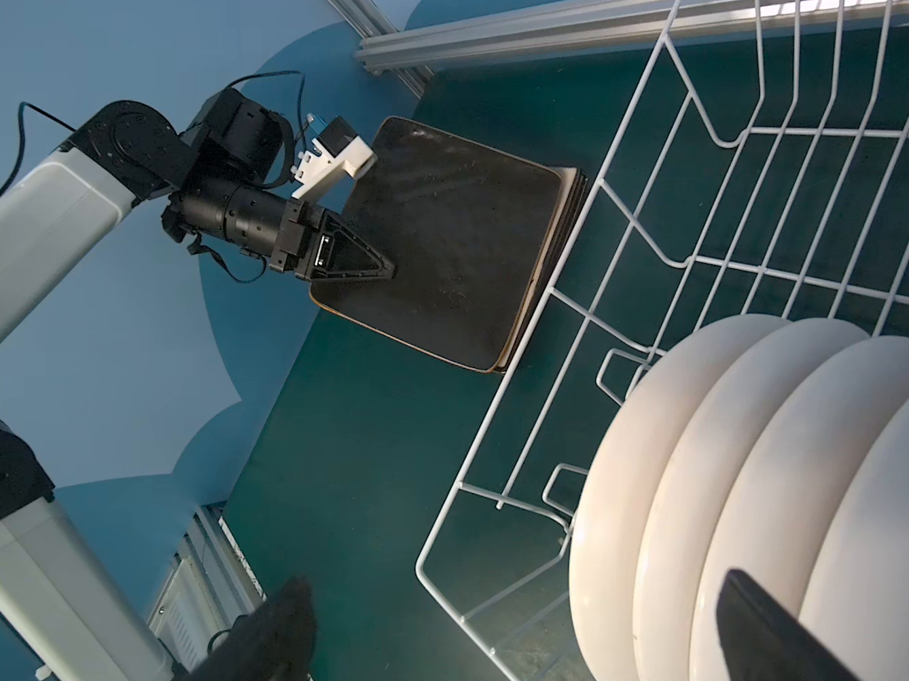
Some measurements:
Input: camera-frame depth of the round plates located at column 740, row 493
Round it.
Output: 6 inches
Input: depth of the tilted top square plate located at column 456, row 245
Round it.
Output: 18 inches
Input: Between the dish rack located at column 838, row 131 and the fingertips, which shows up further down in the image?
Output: the fingertips
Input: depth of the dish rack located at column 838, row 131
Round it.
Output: 13 inches
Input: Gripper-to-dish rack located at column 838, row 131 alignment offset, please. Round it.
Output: right 10 inches; up 2 inches
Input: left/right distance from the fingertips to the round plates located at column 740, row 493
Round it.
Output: right 3 inches
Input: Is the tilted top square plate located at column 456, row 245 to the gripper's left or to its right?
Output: left
